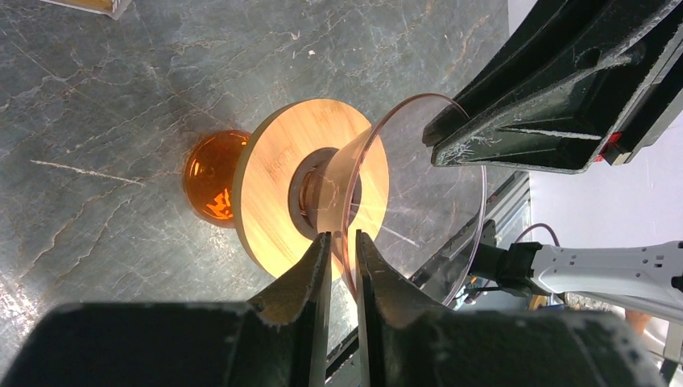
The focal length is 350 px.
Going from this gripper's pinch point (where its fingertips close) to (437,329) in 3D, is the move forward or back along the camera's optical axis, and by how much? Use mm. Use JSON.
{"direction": "back", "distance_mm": 116}

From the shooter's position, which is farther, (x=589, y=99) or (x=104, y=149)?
(x=104, y=149)

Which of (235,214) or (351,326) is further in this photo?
(351,326)

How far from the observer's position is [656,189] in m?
0.670

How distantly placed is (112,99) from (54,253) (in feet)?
0.385

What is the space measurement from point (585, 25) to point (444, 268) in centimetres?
14.0

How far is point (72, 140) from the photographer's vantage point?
242 mm

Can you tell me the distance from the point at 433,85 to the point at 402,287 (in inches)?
19.49

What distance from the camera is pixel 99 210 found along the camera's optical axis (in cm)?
25.8

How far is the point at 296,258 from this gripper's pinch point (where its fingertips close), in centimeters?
7.3

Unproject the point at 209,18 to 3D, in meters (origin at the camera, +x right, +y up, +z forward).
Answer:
(-0.117, 0.149, 0.294)

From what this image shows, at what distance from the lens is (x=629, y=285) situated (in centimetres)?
42.0

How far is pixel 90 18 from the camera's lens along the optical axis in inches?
9.42

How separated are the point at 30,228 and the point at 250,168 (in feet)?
0.570

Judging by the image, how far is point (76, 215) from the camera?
0.817 feet

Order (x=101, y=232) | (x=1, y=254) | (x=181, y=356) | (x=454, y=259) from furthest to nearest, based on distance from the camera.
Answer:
(x=101, y=232) > (x=1, y=254) > (x=454, y=259) > (x=181, y=356)

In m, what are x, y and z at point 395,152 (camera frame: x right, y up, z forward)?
(0.029, 0.025, 0.209)

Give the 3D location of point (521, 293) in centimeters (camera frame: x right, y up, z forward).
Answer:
(28.7, -16.3, 57.0)

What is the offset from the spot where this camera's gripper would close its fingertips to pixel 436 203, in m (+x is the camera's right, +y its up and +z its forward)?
(0.056, 0.013, 0.062)

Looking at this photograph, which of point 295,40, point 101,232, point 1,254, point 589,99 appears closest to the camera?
point 589,99

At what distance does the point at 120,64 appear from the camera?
255 millimetres

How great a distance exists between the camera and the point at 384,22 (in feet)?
1.438

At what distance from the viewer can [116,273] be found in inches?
10.66

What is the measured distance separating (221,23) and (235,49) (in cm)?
2.3

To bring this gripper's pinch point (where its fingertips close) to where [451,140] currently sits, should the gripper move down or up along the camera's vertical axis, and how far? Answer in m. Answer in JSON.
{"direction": "up", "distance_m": 0.046}

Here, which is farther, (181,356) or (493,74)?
(493,74)
